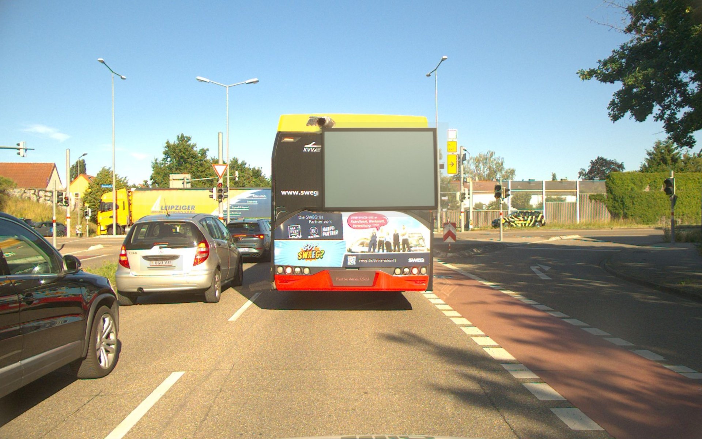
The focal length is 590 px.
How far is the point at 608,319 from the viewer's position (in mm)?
9025

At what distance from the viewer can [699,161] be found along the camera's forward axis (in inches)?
2742

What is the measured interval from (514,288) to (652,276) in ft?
13.0

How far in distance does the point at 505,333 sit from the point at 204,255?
17.8ft

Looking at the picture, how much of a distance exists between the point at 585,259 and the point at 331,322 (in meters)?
15.1

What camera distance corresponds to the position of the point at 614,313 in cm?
969

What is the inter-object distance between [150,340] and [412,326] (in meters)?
3.57

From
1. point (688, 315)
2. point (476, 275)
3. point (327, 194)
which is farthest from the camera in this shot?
point (476, 275)

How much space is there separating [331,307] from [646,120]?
10.1 meters

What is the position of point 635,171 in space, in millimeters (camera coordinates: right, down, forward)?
(31354, -4767, 66453)

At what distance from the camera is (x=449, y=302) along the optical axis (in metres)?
10.7

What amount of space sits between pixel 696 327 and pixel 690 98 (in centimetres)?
946

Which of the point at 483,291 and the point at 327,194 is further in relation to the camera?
the point at 483,291

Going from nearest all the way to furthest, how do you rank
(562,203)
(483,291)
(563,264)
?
(483,291), (563,264), (562,203)

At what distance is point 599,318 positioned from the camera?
9162 millimetres

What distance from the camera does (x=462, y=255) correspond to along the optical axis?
911 inches

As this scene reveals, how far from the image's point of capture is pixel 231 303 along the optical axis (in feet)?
34.4

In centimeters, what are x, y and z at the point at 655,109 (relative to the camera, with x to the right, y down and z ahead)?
(758, -258, 1500)

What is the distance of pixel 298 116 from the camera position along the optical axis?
9.14 metres

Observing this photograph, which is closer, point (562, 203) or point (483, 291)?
point (483, 291)

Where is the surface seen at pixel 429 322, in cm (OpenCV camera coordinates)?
(107, 148, 864)

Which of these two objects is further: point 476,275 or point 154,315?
point 476,275

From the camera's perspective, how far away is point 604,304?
10669 mm
